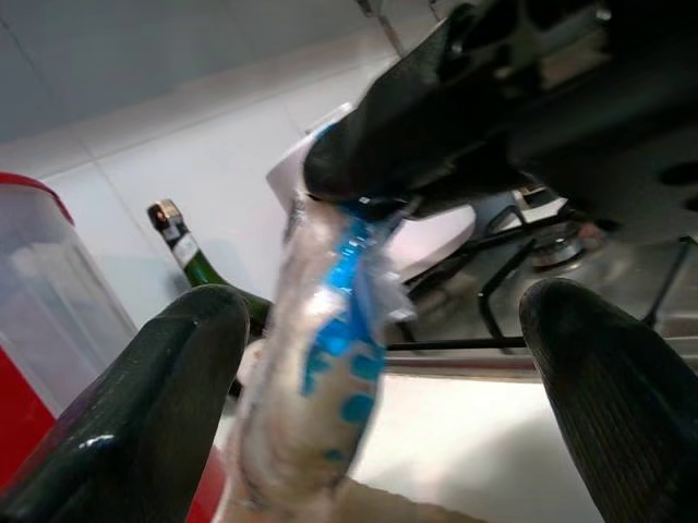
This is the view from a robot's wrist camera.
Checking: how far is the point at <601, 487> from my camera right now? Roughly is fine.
approximately 71 millimetres
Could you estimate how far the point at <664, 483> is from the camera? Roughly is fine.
approximately 58 millimetres
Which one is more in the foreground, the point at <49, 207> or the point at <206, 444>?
the point at <206, 444>
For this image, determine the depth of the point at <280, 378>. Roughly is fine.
approximately 107 millimetres
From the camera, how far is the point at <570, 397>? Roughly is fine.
approximately 79 millimetres
